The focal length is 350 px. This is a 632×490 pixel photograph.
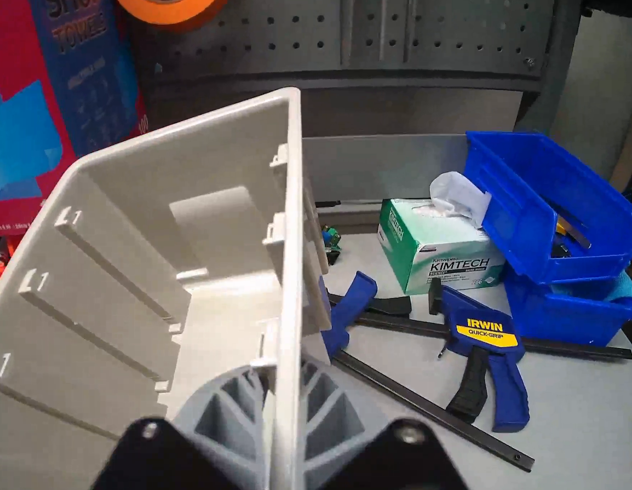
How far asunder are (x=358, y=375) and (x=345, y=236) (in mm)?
231

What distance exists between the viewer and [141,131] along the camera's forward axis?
1.159 ft

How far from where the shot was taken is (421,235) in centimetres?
39.1

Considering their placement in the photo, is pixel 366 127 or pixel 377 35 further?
pixel 366 127

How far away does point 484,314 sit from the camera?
1.185ft

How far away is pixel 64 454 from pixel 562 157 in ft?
1.645

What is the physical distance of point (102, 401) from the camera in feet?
0.531

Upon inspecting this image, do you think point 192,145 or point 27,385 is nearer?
point 27,385

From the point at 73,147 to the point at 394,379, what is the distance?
0.331 metres

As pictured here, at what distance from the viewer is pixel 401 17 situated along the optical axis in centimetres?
35.2

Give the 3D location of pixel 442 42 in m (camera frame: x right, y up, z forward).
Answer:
(0.139, 0.219, 0.372)

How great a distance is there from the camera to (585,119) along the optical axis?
572 mm

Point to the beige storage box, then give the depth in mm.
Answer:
(122, 311), 190 mm

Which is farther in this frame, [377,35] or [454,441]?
[377,35]

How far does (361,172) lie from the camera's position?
426 millimetres

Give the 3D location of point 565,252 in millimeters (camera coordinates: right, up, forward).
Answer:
(247, -5, 337)

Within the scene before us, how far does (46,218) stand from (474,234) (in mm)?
391

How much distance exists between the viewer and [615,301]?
0.327 m

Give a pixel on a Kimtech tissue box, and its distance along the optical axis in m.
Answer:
(442, 246), 0.384 m
